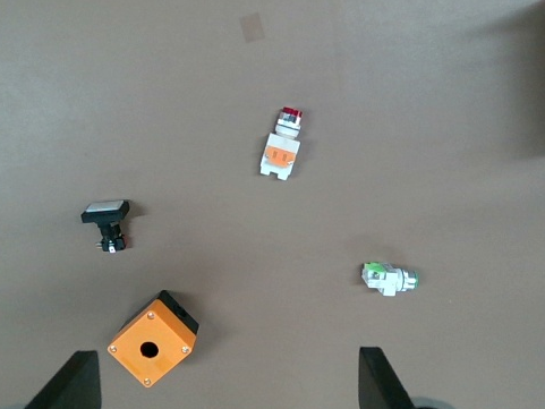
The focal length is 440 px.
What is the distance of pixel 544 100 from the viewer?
526mm

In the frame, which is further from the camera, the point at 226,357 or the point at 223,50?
the point at 226,357

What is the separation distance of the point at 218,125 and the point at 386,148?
20.6 centimetres

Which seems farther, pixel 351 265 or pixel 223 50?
pixel 351 265

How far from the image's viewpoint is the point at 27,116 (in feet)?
1.707

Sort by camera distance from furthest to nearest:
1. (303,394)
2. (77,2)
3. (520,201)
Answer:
(303,394) > (520,201) > (77,2)

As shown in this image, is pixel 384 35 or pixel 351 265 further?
pixel 351 265

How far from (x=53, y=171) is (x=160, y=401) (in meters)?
0.341

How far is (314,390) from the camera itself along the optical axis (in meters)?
0.603

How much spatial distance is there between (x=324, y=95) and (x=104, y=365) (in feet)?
1.501

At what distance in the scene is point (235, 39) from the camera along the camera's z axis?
0.506 meters

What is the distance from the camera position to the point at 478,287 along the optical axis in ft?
1.886

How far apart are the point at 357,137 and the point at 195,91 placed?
0.202m

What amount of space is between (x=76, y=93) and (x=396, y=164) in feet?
1.300

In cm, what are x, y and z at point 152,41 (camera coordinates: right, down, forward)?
(-14.1, -19.2, 50.5)

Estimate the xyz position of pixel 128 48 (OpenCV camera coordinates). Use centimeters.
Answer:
(-17.0, -18.4, 50.6)

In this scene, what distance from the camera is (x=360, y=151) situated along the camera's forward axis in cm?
53.6

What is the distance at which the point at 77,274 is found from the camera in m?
0.564

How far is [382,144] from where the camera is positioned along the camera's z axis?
21.03 inches

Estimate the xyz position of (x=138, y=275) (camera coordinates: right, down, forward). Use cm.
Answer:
(-17.3, 9.2, 56.6)

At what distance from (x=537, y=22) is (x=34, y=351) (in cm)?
75.5

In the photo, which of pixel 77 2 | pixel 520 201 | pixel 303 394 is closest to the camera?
pixel 77 2

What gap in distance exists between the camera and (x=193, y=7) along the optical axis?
49.8cm
